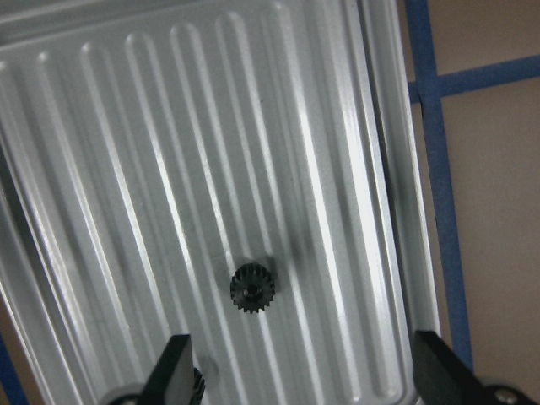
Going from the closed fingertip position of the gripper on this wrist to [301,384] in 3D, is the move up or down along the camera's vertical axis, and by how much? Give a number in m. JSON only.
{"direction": "down", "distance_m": 0.040}

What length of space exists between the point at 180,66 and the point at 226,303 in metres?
0.117

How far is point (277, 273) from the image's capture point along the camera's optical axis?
198 mm

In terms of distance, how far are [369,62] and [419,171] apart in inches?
2.19

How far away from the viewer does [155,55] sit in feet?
0.572

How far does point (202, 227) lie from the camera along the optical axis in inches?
7.55

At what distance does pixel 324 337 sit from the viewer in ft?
0.677

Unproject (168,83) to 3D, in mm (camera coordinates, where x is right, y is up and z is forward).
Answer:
(-47, 54, 177)

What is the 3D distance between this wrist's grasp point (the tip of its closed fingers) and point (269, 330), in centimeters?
4.7

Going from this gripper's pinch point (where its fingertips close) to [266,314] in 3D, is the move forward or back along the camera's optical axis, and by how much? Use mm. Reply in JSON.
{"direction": "forward", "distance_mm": 42}

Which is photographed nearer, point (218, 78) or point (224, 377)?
point (218, 78)

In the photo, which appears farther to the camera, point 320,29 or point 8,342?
point 8,342

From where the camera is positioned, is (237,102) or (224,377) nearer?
(237,102)

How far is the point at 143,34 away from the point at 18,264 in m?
0.125

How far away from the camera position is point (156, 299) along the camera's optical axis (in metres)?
0.199

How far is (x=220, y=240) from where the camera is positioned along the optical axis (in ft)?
0.635

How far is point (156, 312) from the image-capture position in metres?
0.200

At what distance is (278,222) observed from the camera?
19.3 cm

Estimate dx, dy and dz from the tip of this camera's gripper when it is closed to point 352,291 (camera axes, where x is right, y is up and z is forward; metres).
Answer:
(0.030, 0.012, 0.041)

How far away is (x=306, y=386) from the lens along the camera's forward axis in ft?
0.695

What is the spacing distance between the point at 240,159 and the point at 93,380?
0.463 feet

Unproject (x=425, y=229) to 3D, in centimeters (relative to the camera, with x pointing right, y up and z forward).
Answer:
(7.3, -1.3, 18.7)

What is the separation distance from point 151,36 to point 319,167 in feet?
0.313

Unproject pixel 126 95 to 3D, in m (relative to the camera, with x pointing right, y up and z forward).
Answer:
(-0.065, 0.048, 0.177)

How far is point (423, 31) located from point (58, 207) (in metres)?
0.188
